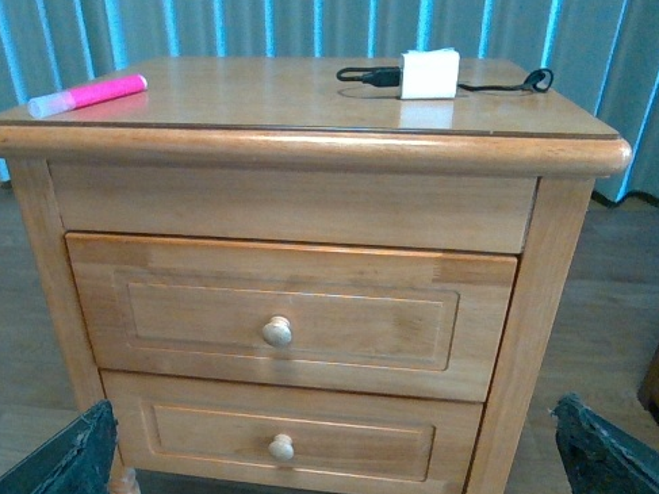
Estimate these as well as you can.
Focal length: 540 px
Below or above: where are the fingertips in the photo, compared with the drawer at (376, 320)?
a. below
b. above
a.

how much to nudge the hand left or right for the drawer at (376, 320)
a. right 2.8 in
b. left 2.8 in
a.

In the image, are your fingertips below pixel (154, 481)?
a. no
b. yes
a.

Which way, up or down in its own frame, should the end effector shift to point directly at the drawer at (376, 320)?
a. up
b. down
b.

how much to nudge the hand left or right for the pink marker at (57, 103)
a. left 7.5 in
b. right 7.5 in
a.

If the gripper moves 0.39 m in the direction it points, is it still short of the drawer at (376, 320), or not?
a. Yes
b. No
b.

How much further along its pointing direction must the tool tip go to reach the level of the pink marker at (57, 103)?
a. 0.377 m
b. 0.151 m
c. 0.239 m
a.

